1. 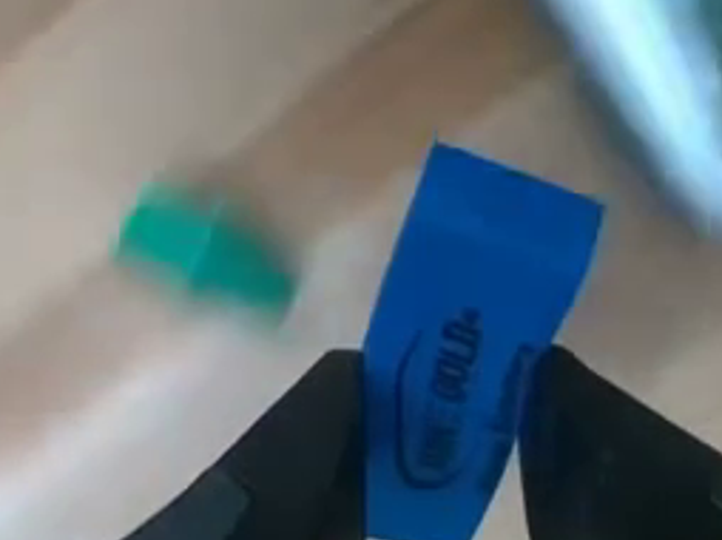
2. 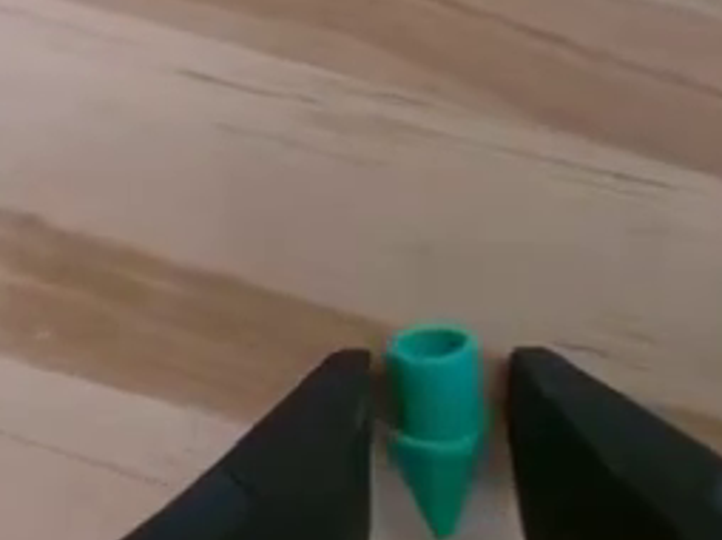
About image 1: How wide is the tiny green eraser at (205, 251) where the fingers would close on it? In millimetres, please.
14 mm

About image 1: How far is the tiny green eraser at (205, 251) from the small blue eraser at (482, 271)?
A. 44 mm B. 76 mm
A

